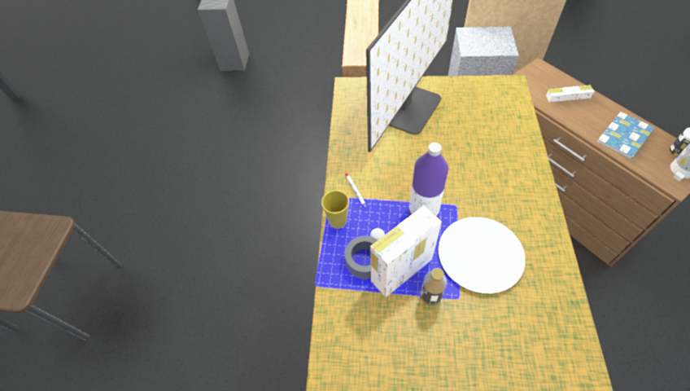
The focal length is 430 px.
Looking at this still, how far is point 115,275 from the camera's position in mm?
2257

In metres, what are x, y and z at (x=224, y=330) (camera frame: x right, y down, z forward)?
(-0.582, 0.649, 2.060)

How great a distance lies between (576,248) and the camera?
7.200 feet

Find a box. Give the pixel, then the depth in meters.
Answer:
(403, 250), 1.001 meters

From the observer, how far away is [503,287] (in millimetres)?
1141

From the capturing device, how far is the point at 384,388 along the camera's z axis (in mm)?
1032

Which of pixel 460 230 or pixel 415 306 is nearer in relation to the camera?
pixel 415 306

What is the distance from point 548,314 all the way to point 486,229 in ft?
0.905

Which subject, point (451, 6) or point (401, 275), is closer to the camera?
point (401, 275)

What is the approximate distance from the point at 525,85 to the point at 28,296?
82.99 inches

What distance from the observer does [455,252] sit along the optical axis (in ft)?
3.988

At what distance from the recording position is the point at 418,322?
1118mm

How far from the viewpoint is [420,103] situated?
5.091ft

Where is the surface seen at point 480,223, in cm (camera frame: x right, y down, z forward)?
(39.8, 8.2, 125.5)

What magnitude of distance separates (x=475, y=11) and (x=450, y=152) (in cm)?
144.2

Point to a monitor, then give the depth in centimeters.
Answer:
(404, 68), 131.3 centimeters

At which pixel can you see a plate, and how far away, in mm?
(482, 255), 1208 mm

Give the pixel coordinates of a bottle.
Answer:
(433, 287)

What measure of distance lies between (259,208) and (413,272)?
4.738 feet

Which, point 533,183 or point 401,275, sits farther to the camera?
point 533,183

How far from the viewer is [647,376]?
184.0 cm
